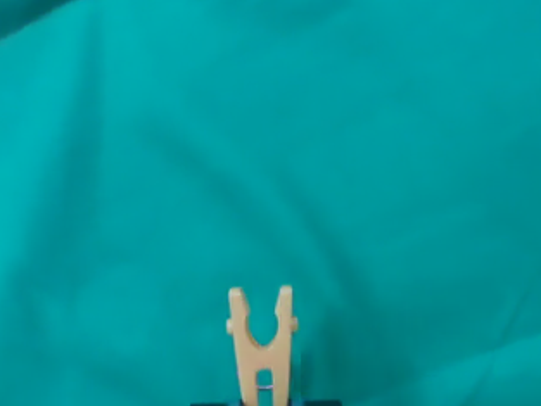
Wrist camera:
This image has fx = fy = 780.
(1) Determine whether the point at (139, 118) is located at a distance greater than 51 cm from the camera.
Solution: no
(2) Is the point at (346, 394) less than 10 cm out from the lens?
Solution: no
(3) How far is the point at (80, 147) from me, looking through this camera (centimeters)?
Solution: 30.1 cm
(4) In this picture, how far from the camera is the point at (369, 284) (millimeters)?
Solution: 285 mm
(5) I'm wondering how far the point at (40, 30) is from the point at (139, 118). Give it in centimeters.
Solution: 5.2 cm
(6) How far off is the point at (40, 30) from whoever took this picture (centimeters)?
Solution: 30.2 cm
